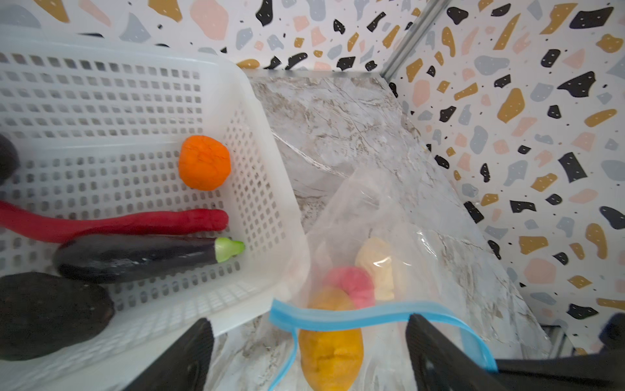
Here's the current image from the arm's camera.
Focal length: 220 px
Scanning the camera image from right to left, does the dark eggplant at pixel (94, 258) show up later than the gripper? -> Yes
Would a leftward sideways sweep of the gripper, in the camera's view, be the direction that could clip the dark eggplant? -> Yes
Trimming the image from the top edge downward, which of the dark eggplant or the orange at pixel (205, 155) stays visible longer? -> The dark eggplant
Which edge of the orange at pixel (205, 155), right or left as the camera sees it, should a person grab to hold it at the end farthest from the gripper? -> Left
